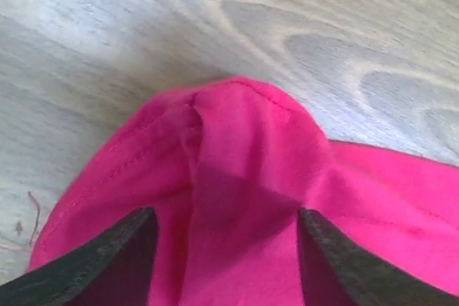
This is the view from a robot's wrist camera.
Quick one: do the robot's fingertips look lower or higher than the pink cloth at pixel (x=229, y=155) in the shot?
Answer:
lower
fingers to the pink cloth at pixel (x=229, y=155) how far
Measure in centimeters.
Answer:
2.1 cm
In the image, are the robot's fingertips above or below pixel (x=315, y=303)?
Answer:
above
